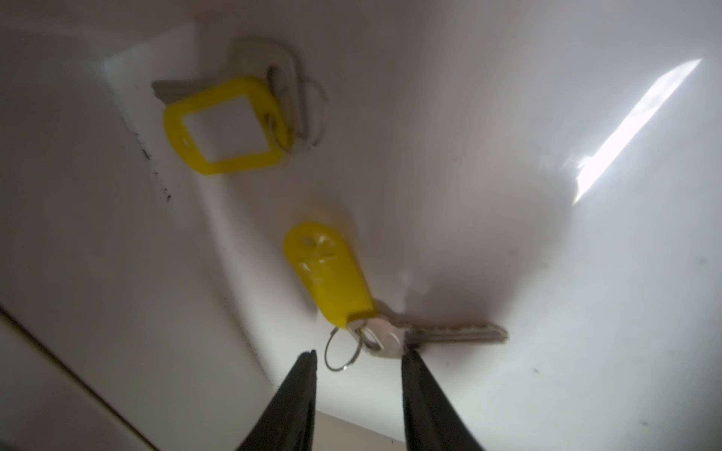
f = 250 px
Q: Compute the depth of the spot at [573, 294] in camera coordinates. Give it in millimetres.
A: 63 mm
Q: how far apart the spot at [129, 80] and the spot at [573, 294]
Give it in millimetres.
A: 140 mm
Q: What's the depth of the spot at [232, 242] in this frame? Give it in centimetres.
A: 10.3 cm
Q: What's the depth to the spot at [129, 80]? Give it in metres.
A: 0.080 m
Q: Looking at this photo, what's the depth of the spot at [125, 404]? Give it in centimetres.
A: 8.0 cm
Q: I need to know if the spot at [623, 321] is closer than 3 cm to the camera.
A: no
